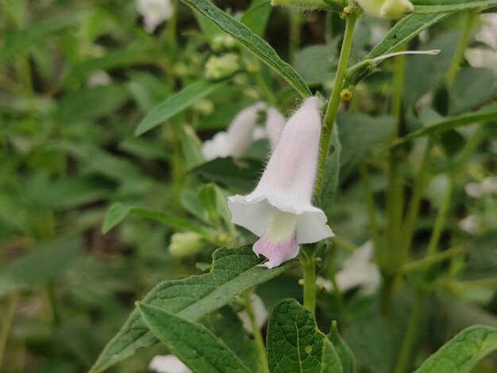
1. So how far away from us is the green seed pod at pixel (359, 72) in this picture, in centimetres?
17cm or so.
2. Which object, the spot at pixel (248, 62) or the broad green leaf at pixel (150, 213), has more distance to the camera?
It would be the spot at pixel (248, 62).
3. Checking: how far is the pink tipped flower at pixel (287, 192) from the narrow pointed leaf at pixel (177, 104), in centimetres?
About 5cm.
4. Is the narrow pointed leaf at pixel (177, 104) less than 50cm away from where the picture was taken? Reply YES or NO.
YES
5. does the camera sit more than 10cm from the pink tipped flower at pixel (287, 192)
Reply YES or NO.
YES
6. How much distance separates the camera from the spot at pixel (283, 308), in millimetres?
Looks like 166mm.
